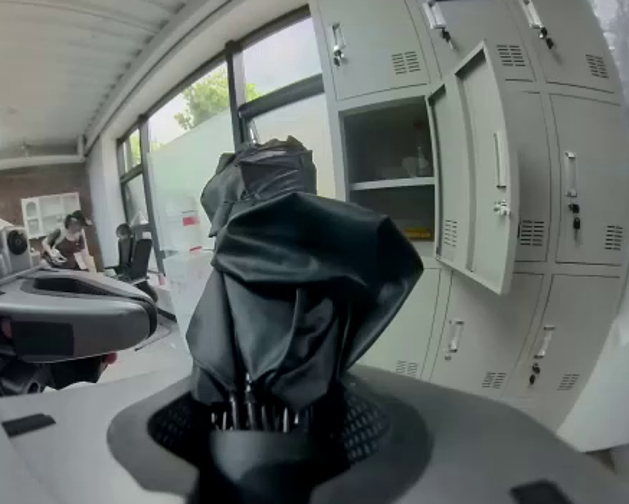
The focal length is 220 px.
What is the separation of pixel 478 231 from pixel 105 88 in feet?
11.49

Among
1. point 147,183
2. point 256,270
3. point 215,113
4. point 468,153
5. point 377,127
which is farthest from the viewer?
point 147,183

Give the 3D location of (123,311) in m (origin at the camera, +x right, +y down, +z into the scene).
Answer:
(-0.093, 0.031, 0.080)

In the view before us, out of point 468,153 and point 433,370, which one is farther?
point 433,370

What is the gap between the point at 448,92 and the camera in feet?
1.23

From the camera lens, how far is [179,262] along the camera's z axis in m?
1.25

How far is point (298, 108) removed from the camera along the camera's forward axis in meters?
1.35

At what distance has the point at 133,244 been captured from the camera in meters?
1.81

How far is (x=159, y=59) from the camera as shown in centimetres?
127.7

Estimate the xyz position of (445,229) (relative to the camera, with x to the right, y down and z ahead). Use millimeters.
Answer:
(329, -53, 518)

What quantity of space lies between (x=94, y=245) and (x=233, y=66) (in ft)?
12.22

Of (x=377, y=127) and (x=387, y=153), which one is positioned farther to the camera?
(x=387, y=153)

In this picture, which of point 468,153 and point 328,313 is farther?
point 468,153

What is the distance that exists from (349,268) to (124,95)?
10.397 ft

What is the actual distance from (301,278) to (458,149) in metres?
0.50

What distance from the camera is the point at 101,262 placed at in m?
2.73

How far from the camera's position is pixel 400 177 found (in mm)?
856

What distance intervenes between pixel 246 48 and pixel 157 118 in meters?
1.50

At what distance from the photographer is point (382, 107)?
52.6 cm

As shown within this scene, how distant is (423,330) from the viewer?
60.2 centimetres

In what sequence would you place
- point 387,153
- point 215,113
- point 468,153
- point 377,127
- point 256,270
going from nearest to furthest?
point 256,270 → point 468,153 → point 377,127 → point 387,153 → point 215,113

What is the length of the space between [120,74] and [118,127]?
3.184 ft

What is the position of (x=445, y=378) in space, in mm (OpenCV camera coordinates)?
(422, 390, 599)
